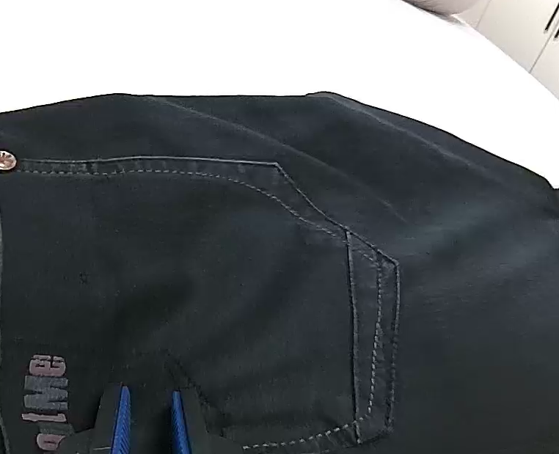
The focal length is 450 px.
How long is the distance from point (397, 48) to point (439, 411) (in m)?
0.612

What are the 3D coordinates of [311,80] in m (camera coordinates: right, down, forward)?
(0.035, -0.136, 0.409)

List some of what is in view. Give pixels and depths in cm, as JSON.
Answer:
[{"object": "white bed", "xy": [130, 6], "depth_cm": 40.1}]

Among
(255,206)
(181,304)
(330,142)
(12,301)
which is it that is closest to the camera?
(12,301)

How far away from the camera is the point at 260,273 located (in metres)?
0.172

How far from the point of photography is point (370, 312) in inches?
7.50

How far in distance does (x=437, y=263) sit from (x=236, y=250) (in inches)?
4.80

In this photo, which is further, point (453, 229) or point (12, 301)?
point (453, 229)

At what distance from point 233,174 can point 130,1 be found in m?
0.322

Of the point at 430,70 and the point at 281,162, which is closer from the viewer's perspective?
the point at 281,162

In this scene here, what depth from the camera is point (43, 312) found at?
0.391ft

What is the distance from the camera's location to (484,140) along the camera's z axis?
0.530 m

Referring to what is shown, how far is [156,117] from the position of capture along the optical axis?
0.674ft

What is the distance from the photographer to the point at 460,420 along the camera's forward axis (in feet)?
0.579

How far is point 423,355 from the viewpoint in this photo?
191 millimetres

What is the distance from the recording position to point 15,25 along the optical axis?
0.303 m

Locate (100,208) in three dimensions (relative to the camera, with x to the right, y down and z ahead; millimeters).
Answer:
(-65, -8, 157)

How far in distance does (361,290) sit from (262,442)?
0.279 feet
